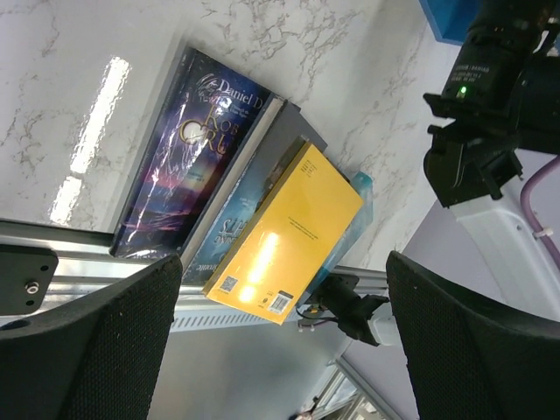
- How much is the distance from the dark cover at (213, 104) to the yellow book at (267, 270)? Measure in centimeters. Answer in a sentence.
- The direct distance between the dark cover at (213, 104) and the yellow book at (267, 270) works out to 21.1 cm.
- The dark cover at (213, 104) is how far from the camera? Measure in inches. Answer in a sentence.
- Relative to the camera, the dark cover at (213, 104) sits at a depth of 12.9 in.
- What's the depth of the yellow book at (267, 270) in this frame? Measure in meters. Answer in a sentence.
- The z-distance from the camera to the yellow book at (267, 270) is 0.433 m.
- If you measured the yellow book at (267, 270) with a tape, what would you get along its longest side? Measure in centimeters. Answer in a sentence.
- Taking its longest dimension, the yellow book at (267, 270) measures about 21.4 cm.
